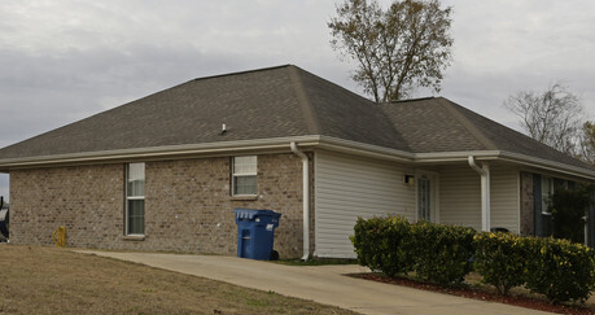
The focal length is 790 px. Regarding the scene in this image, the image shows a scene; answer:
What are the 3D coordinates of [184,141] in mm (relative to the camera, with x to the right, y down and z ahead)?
(-2837, -392, 19849)

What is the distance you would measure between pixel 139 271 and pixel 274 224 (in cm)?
512

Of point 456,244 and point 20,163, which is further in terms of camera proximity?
point 20,163

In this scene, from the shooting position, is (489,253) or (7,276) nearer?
(7,276)

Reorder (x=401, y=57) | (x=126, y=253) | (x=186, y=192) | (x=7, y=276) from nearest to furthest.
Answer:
(x=7, y=276), (x=126, y=253), (x=186, y=192), (x=401, y=57)

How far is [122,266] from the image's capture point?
1321 centimetres

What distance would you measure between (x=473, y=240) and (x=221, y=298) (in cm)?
523

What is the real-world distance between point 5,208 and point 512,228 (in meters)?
15.4

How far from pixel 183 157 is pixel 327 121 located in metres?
3.80

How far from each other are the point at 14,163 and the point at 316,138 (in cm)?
1072

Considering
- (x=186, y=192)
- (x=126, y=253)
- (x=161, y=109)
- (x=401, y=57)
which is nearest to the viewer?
(x=126, y=253)

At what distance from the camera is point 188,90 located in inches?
1007

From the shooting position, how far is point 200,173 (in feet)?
64.8

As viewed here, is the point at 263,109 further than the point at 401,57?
No

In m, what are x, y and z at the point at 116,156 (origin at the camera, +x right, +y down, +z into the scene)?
(-4.79, -0.03, 20.83)

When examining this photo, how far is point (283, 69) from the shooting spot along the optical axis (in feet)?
80.1

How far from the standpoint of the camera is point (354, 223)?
19222 millimetres

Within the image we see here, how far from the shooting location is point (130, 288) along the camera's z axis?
10.7 m

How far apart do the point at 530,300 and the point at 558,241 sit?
1.13 meters

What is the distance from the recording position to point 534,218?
2144cm

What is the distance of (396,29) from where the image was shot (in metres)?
42.1

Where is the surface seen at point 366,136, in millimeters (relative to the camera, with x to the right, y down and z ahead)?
(1704, -515, 19592)

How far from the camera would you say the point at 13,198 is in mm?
24004
